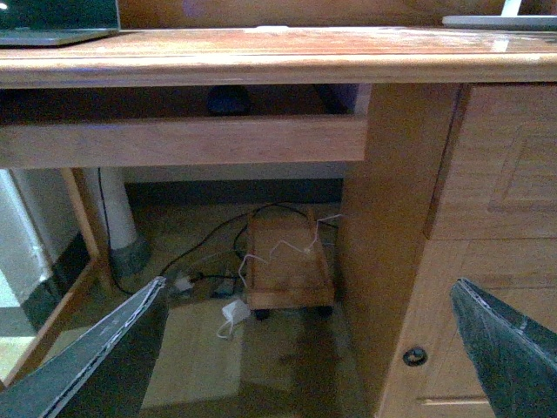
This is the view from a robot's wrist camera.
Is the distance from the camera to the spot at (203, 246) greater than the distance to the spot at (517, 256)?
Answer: Yes
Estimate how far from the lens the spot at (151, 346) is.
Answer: Close to 8.8 centimeters.
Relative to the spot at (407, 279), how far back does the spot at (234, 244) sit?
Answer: Roughly 81.2 centimeters farther from the camera.
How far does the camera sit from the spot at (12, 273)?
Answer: Depth: 86.6 centimeters.
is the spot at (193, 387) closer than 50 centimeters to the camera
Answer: No
